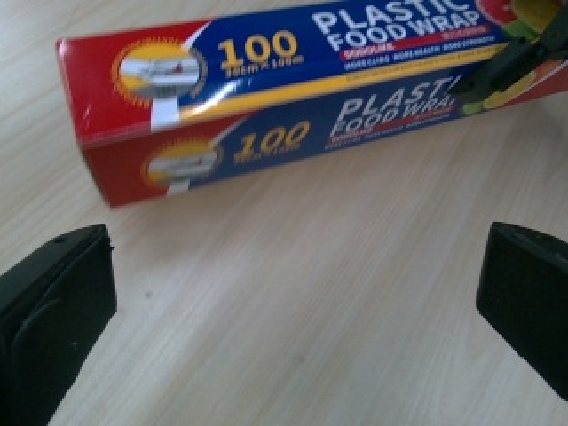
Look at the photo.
Query: depth check: the spot at (x=565, y=87) vs the spot at (x=398, y=322), which is farther
Result: spot at (x=565, y=87)
Query: depth check: the spot at (x=34, y=144) vs the spot at (x=375, y=63), which is farther
Result: spot at (x=34, y=144)
Query: depth check: the spot at (x=208, y=357) vs the spot at (x=462, y=364), which is farther
Result: spot at (x=462, y=364)
